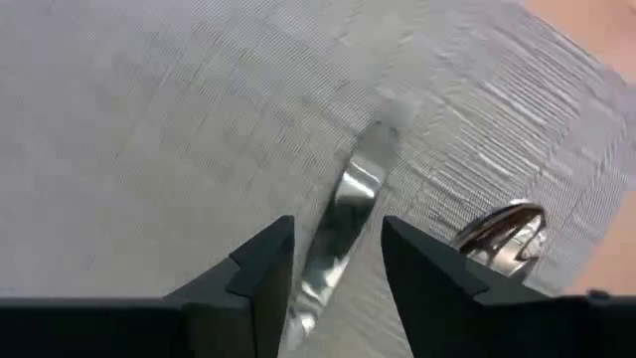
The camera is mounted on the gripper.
**Question:** How much further along its pointing direction must the tool tip go to reach the level of the knife at 342,234 (cm)? Roughly is fine. Return JSON.
**Answer:** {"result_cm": 3}

**Question:** What's the fingertip-to-target distance if the target is the spoon at 502,239 (cm)? Roughly is fine. Return JSON.
**Answer:** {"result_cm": 7}

